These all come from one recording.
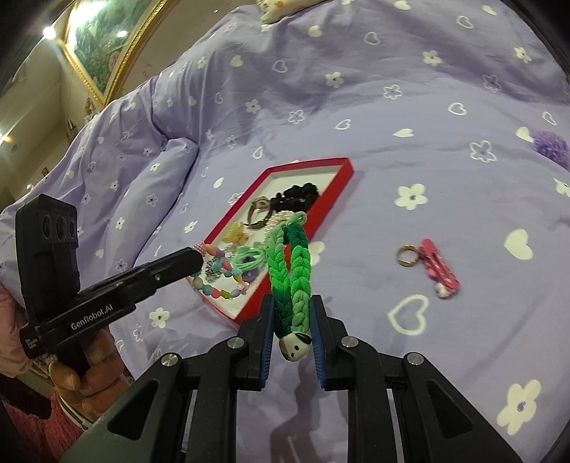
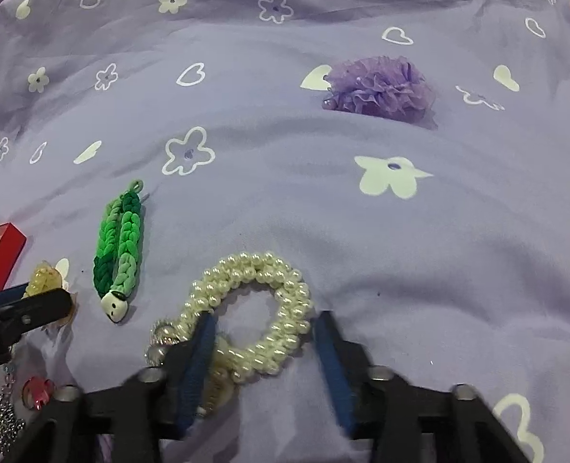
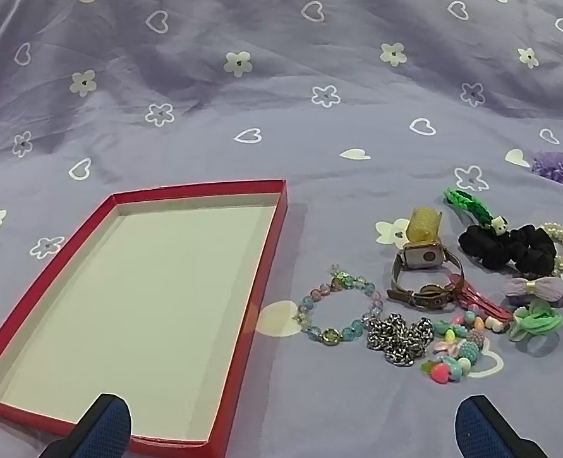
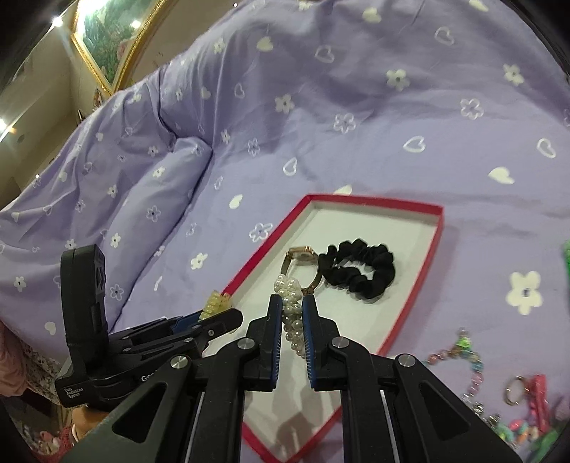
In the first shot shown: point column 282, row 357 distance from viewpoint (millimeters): 176
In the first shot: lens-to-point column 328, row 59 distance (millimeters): 379
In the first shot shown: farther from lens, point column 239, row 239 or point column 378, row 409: point column 239, row 239
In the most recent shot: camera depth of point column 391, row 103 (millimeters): 298
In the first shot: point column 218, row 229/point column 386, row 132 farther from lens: point column 218, row 229
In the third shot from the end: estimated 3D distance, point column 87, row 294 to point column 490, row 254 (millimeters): 226
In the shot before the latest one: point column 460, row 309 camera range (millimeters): 262
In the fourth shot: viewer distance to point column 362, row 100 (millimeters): 322
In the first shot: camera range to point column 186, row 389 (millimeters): 63
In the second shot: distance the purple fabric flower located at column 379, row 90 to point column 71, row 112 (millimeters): 390
